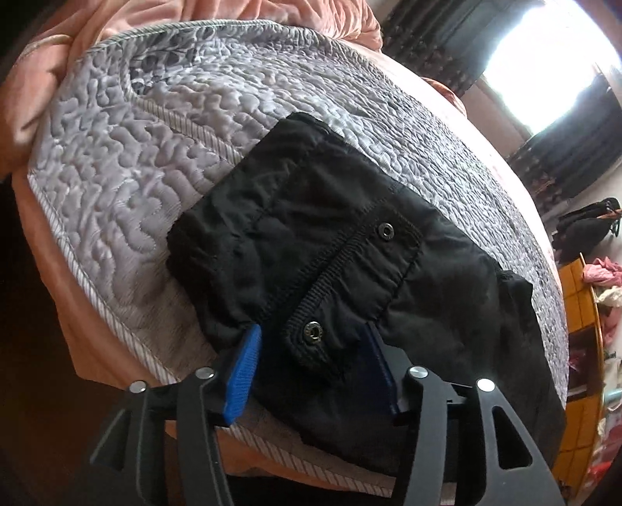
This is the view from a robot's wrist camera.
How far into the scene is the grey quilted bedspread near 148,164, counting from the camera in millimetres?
That's 152mm.
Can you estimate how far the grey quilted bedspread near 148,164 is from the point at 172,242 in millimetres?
Approximately 99mm.
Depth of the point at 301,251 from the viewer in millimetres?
135mm from the camera.
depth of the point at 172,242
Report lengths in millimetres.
Maybe 115mm.
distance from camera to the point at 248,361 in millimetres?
Estimated at 93mm.
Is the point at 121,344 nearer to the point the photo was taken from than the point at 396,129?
Yep
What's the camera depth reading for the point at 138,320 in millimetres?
The point at 138,320 sits about 113mm away.
